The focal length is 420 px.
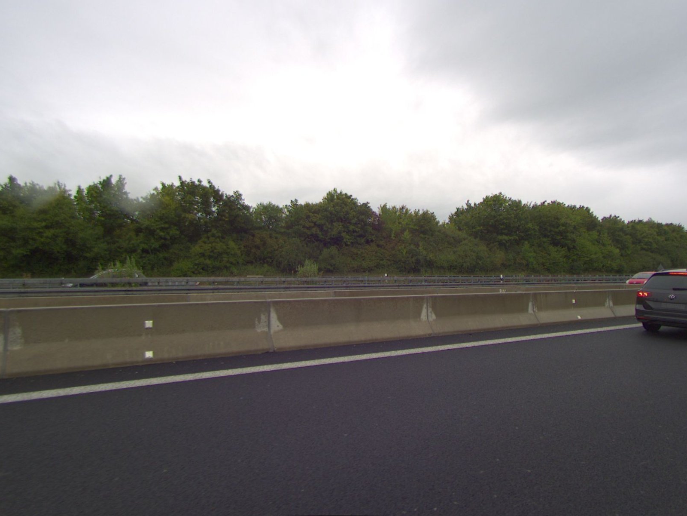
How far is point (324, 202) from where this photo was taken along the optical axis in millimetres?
58868

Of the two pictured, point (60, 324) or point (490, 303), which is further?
point (490, 303)

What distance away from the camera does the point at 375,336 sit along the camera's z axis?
8026 millimetres

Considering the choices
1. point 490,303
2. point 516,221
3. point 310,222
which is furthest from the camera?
point 516,221

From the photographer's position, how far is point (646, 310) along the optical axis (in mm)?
8743

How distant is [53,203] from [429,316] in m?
49.8

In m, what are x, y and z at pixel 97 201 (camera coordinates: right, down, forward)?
(-28.85, -6.37, 49.21)

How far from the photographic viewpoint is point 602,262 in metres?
80.0

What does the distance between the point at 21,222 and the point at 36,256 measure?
380 cm

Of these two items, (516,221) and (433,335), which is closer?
(433,335)

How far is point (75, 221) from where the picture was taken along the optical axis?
45186 millimetres

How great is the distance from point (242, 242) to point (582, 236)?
59.9 m

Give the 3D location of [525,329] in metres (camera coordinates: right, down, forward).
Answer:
(4.04, 1.52, 9.45)

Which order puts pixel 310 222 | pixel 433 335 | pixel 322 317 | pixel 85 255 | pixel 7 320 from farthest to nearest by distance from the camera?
pixel 310 222 → pixel 85 255 → pixel 433 335 → pixel 322 317 → pixel 7 320

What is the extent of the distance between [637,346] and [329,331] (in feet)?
18.7

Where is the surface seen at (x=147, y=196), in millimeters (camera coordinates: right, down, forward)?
(-23470, -7077, 50326)

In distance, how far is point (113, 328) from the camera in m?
5.87

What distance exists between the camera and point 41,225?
4361cm

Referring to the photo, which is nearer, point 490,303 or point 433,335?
point 433,335

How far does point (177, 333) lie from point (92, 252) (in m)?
46.3

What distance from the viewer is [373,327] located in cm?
807

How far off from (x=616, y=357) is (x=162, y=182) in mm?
55725

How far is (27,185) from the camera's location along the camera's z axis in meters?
49.9
